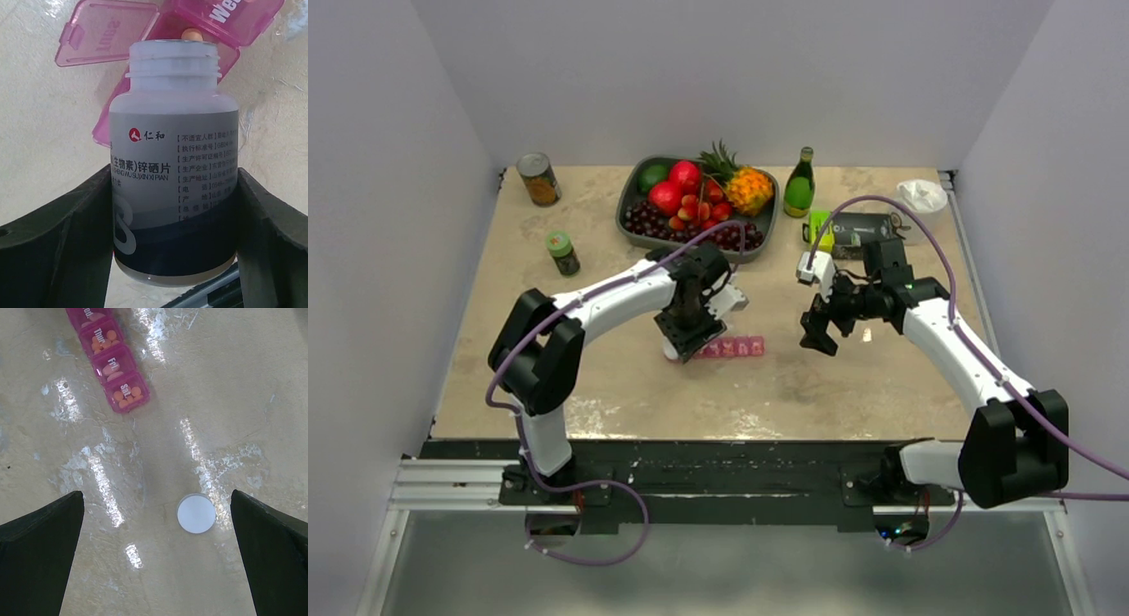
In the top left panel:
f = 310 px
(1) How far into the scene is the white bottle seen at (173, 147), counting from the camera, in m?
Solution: 0.10 meters
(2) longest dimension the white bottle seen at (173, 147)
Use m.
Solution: 0.08 meters
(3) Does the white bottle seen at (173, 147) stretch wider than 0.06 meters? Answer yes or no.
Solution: no
